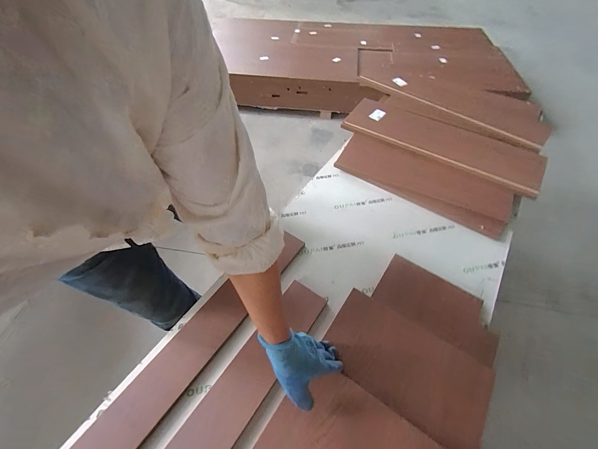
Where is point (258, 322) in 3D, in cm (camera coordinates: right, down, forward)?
(-6.1, 14.8, 40.2)

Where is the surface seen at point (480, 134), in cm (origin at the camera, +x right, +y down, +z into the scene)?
(65.6, -32.4, 96.6)

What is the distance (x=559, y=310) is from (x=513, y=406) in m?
0.49

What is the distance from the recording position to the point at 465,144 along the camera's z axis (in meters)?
0.92

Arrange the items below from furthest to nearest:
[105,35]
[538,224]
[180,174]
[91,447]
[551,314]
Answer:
[538,224] → [551,314] → [91,447] → [180,174] → [105,35]

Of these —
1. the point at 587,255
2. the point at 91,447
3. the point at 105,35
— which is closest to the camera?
the point at 105,35

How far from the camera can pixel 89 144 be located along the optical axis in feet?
0.54

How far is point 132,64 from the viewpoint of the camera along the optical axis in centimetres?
13.2

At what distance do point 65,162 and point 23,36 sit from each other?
0.242 feet

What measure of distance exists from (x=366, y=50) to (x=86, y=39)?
261.0 centimetres

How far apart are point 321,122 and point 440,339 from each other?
1.85 metres

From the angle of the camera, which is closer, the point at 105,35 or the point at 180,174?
the point at 105,35

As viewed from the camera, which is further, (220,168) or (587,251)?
(587,251)

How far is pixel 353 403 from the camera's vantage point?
48.4 centimetres

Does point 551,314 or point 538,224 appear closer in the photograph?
point 551,314

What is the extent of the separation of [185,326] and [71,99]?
0.59m

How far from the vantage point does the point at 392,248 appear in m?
0.76

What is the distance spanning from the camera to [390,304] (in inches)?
24.41

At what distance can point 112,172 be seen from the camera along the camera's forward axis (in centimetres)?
19.1

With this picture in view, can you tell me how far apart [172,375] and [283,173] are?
138.5 centimetres

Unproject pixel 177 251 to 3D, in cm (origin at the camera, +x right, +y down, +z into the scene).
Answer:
(-59.6, 13.4, 131.0)

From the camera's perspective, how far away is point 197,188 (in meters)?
0.24

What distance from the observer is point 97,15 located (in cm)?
11.1
